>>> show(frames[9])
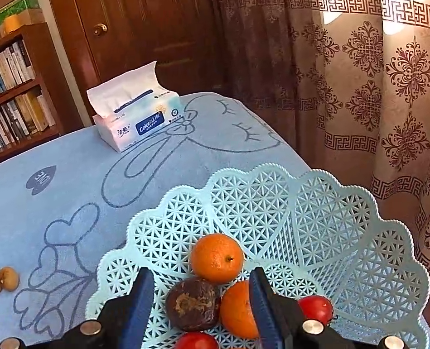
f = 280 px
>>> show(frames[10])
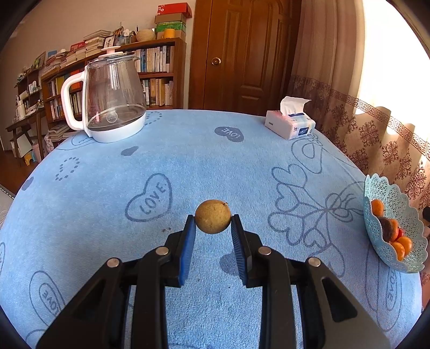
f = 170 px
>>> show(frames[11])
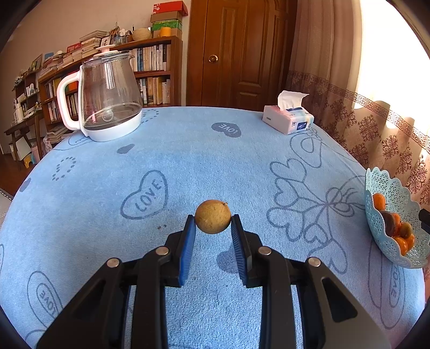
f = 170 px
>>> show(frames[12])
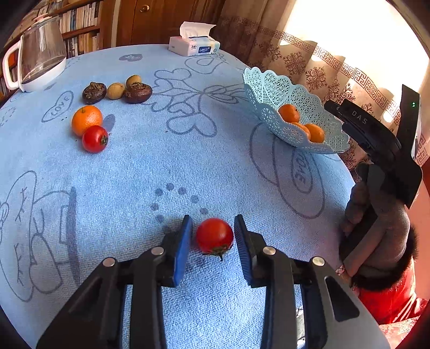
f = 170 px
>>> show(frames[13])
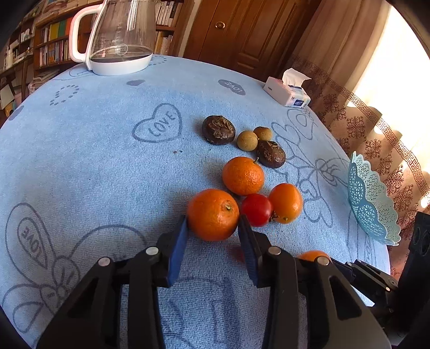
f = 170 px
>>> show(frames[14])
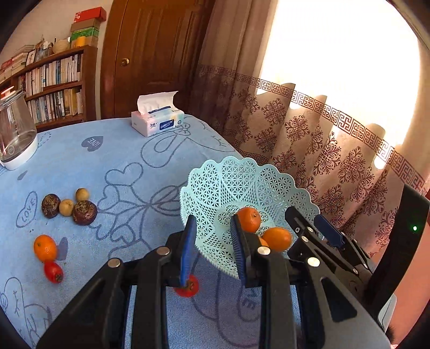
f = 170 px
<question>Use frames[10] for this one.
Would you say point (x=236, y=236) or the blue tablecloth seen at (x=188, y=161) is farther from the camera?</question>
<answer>The blue tablecloth seen at (x=188, y=161)</answer>
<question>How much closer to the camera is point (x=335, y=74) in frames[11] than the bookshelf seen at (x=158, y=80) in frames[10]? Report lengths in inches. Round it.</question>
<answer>14 inches</answer>
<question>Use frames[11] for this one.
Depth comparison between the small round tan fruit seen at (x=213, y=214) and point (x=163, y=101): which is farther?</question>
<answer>Point (x=163, y=101)</answer>
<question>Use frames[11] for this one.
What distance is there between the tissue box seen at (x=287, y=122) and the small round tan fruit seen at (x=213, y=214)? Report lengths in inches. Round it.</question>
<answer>13 inches</answer>
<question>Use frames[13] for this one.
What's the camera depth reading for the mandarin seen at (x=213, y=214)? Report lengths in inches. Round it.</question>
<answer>4 inches</answer>
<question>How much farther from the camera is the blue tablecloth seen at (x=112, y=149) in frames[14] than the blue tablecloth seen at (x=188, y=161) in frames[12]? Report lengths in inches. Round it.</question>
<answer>6 inches</answer>
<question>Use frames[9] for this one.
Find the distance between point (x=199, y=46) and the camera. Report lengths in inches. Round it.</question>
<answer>50 inches</answer>
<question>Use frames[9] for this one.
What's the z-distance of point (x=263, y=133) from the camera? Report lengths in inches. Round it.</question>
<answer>15 inches</answer>
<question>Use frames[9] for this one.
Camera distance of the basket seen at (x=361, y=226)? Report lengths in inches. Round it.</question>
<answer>7 inches</answer>
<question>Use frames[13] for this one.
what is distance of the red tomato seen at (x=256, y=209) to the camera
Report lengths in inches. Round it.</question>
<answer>5 inches</answer>
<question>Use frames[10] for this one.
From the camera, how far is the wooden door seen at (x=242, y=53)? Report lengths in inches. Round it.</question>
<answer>40 inches</answer>
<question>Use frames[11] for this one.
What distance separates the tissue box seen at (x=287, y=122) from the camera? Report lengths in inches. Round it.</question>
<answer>14 inches</answer>
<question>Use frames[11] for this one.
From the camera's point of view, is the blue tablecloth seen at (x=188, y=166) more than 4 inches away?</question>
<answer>Yep</answer>
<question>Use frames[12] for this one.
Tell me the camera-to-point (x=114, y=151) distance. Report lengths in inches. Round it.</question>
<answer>6 inches</answer>
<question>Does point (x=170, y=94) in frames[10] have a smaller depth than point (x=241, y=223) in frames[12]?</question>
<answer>Nope</answer>
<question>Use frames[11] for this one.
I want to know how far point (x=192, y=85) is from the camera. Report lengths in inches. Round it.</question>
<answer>47 inches</answer>
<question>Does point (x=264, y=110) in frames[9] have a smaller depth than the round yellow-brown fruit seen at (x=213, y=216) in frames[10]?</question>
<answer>Nope</answer>
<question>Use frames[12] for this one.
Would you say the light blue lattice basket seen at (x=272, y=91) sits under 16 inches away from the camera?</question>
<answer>Yep</answer>
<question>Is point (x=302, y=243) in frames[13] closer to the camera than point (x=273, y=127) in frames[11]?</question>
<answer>Yep</answer>
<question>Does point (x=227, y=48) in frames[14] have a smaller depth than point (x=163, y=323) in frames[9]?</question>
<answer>Nope</answer>
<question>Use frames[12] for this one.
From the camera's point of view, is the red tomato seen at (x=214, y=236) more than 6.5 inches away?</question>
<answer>Nope</answer>
